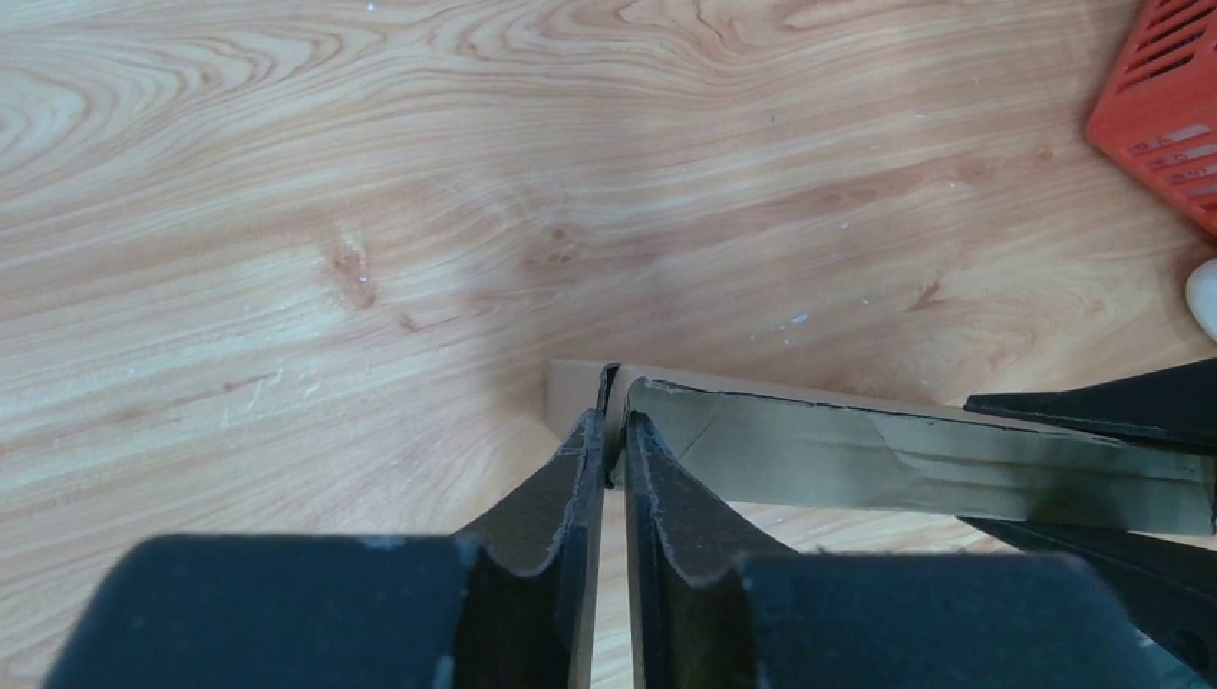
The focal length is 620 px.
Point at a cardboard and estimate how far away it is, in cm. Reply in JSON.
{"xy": [779, 444], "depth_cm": 16.2}
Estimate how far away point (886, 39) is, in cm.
32.1
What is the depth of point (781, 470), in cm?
16.3
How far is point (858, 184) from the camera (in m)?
0.316
